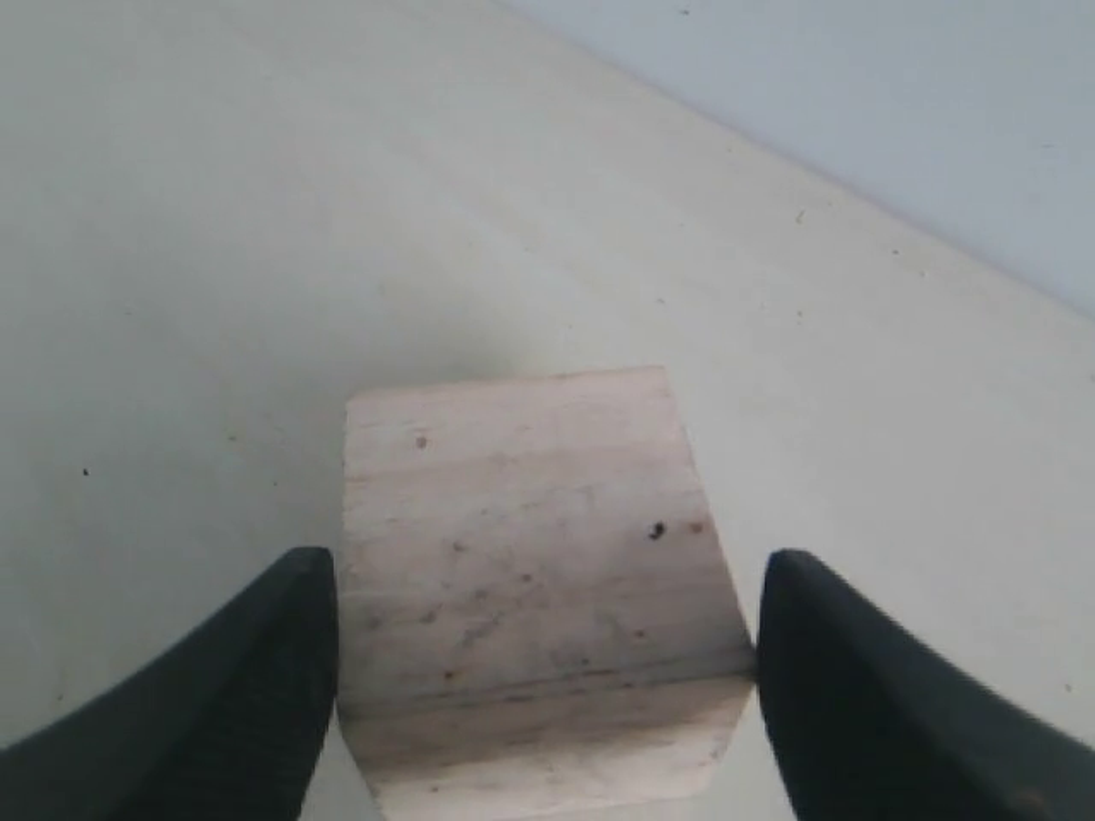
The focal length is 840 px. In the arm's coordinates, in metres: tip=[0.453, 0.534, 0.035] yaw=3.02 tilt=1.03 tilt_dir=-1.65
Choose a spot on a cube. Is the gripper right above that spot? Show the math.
Cube: at (532, 584)
Spot straight below the gripper: (542, 612)
Gap right in the picture ~ -0.002 m
Gap up in the picture ~ 0.005 m
Picture right, in the arm's axes = (cos(yaw), sin(yaw)) = (cos(3.02), sin(3.02)) = (-0.993, 0.121)
Picture up, in the arm's axes = (-sin(yaw), cos(yaw)) = (-0.121, -0.993)
Move = gap right * picture right + gap up * picture up = -0.002 * (-0.993, 0.121) + 0.005 * (-0.121, -0.993) = (0.001, -0.005) m
New position = tip + move = (0.453, 0.534) + (0.001, -0.005) = (0.454, 0.529) m
Distance to move = sqrt(0.001**2 + (-0.005)**2) = 0.005 m
Lined up (within 0.02 m)? 0.005 < 0.02, so yes
